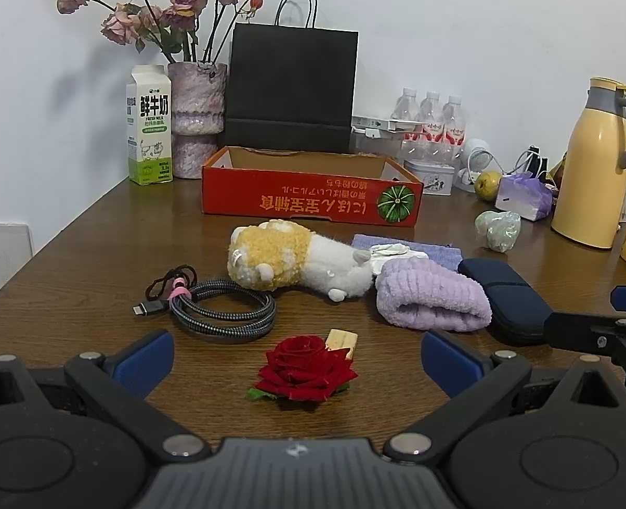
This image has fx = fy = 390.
> Give me the range from the camera to the point at (274, 436). Give it in mm.
About 207 millimeters
> What's the front-to-back distance from the point at (417, 376) to the point at (125, 183), relative to the camera (mm)?
About 419 millimeters
> What's the depth to the point at (381, 26) (mm)?
About 775 millimeters
> Nearer to camera: the point at (558, 206), or the point at (523, 271)?
The point at (523, 271)
> How far is the point at (291, 5) from where the picture was taken (mm)?
About 732 millimeters
